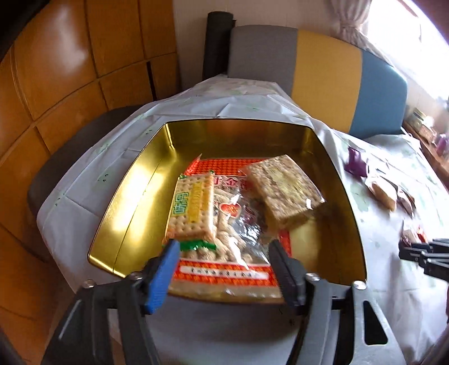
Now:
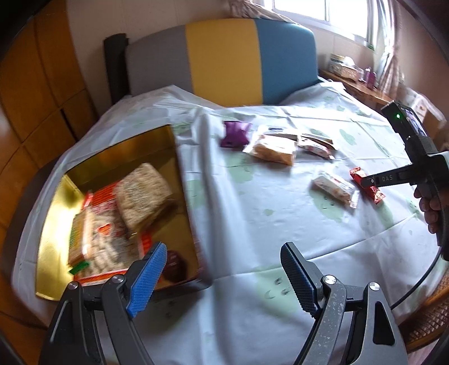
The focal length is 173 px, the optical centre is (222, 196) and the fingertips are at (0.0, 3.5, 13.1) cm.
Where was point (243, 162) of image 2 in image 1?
[361, 193]
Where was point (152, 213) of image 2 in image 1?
[305, 213]
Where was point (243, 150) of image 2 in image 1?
[364, 182]
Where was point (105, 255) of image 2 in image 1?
[231, 240]
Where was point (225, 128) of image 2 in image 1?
[349, 154]
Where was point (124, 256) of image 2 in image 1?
[255, 249]
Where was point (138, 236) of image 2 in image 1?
[276, 231]
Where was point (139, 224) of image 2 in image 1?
[286, 219]
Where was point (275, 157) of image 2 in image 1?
[384, 199]
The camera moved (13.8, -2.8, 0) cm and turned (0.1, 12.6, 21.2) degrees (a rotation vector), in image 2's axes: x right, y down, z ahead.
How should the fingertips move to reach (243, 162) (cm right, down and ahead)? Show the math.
Match in image 1: (361, 193)
Lens distortion: too large to triangulate
Depth ~ 27.8 cm
Right of the camera = (x - centre x) * depth / focal length = (243 - 222) * 27.8 / 173 = 3.4 cm
Down from the camera = (y - centre y) * depth / focal length = (162 - 196) * 27.8 / 173 = -5.5 cm
Offset = (right, down, depth) - fingertips = (3.4, -5.5, 27.8) - (0.0, 3.5, 13.1) = (3.4, -9.0, 14.7) cm
Between the fingers? no
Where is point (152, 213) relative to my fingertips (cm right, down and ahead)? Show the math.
Match in image 1: (305, 213)
Lens distortion: too large to triangulate
Depth ~ 19.6 cm
Right of the camera ~ -8.5 cm
Down from the camera ~ 2.1 cm
Offset = (right, down, depth) - fingertips = (-8.5, 2.1, 19.6) - (0.0, 3.5, 13.1) = (-8.5, -1.4, 6.5) cm
Between the fingers? no
